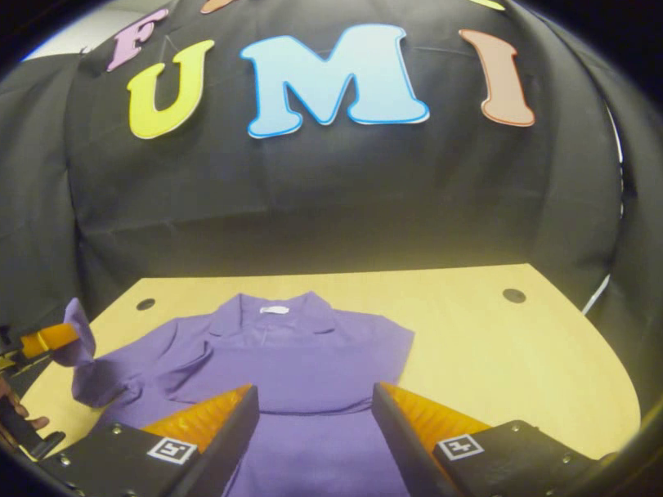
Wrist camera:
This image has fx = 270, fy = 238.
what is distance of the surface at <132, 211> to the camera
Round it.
0.61 m

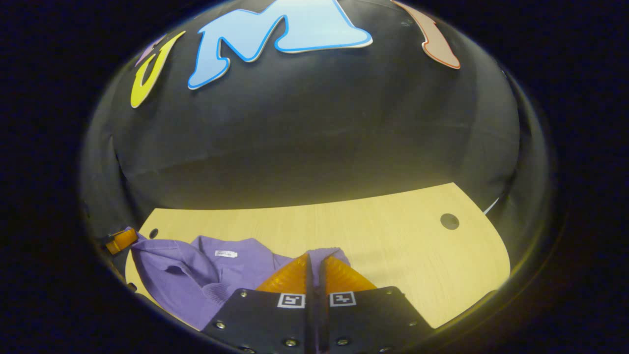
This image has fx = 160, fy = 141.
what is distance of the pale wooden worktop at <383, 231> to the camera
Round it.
0.28 m

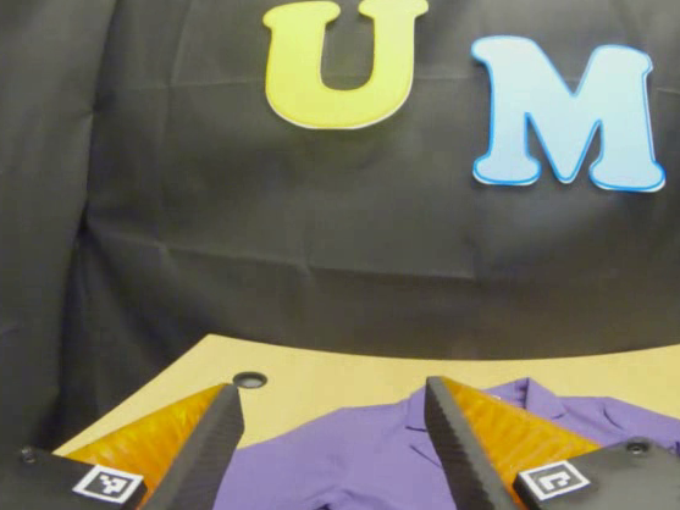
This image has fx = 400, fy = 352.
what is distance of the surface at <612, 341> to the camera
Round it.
0.66 m

